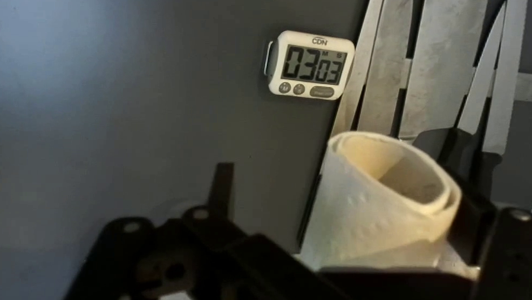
How much is the width of the timer? Round it.
=> 8 cm.
Find the distance between the timer and the camera. Round it.
=> 38 cm.
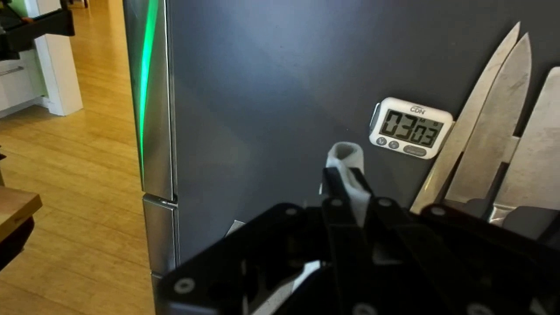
How much is the width of the white timer? Round it.
=> 8 cm.
Find the distance between the white timer and the camera. Round it.
=> 37 cm.
